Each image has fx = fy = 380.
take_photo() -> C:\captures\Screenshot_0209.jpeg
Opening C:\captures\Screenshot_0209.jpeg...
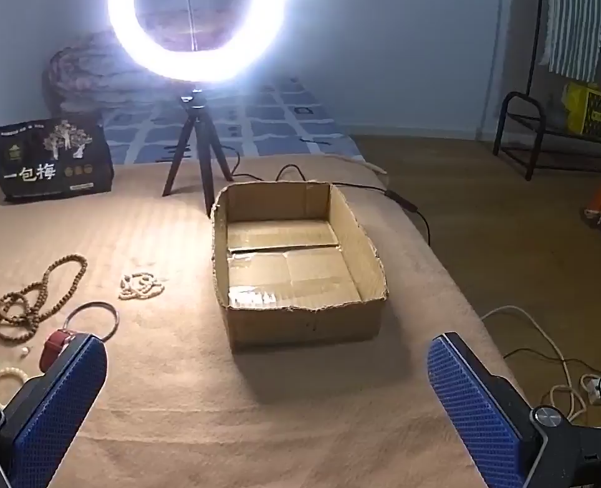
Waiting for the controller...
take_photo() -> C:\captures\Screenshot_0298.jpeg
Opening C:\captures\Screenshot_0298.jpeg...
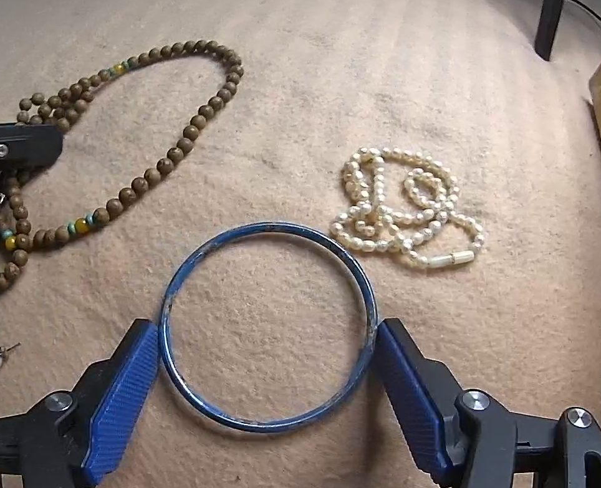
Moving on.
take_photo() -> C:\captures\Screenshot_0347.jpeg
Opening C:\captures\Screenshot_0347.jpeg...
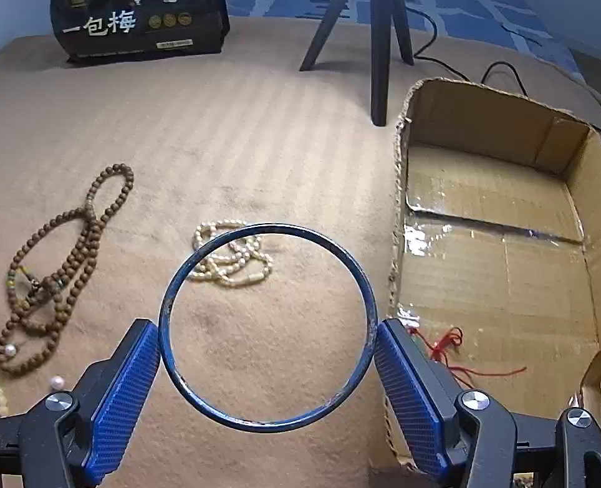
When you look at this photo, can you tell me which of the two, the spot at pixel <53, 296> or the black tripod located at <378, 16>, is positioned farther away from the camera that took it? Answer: black tripod located at <378, 16>
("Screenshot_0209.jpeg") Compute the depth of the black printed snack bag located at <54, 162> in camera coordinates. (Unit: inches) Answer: 23.1
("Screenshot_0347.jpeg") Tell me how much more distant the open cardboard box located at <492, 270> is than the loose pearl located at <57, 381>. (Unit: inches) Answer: 1.7
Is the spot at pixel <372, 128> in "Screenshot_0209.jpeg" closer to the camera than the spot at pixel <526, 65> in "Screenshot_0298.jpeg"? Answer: no
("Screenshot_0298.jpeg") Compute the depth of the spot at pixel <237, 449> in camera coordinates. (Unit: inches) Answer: 4.1
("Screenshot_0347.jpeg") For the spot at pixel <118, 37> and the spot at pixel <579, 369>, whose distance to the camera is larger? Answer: spot at pixel <118, 37>
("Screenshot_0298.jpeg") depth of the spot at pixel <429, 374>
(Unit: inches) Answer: 3.4
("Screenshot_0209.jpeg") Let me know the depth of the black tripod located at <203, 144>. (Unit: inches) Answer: 22.9
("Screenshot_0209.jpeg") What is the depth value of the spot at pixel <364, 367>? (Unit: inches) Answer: 14.7
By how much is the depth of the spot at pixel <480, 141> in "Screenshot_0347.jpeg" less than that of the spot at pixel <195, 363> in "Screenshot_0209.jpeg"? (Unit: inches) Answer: 3.0
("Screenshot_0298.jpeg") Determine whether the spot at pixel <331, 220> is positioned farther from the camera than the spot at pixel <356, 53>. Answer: no
